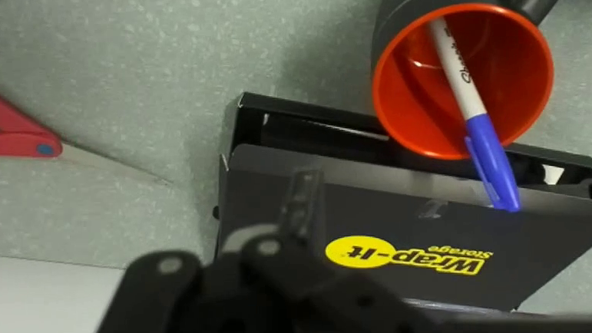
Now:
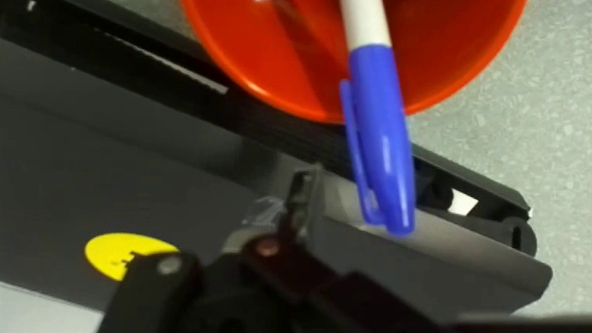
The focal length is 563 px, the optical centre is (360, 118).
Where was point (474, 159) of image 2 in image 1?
[555, 143]
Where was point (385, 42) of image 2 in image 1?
[483, 112]
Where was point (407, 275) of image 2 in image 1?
[524, 228]
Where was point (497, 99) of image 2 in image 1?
[560, 102]
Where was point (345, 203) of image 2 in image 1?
[478, 194]
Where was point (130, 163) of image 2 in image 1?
[353, 197]
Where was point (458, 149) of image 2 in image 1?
[541, 139]
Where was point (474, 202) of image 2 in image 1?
[561, 170]
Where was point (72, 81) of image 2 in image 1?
[318, 162]
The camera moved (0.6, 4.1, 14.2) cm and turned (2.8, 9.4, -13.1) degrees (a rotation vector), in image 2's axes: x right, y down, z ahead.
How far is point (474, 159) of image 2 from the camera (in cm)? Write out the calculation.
In image 1: (555, 143)
Lens distortion: small
With the camera's turn undone = (555, 143) rotated by (-2.8, -9.4, 13.1) degrees = (444, 201)
Disparity in y = 201 - 159 = 42 px
Pixels from centre = 201 - 118 = 83 px
Depth = (focal length * move down - pixels from centre * move ahead) / disparity = (563 * 4.1 - 83 * 14.2) / 42 = (2308.3 - 1178.6) / 42 = 1129.7 / 42 = 26.9 cm
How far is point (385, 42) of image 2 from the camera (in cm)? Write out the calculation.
In image 1: (483, 112)
Lens distortion: small
With the camera's turn undone = (483, 112) rotated by (-2.8, -9.4, 13.1) degrees = (385, 156)
Disparity in y = 156 - 42 = 114 px
Pixels from centre = 156 - 118 = 38 px
Depth = (focal length * move down - pixels from centre * move ahead) / disparity = (563 * 4.1 - 38 * 14.2) / 114 = (2308.3 - 539.6) / 114 = 1768.7 / 114 = 15.5 cm
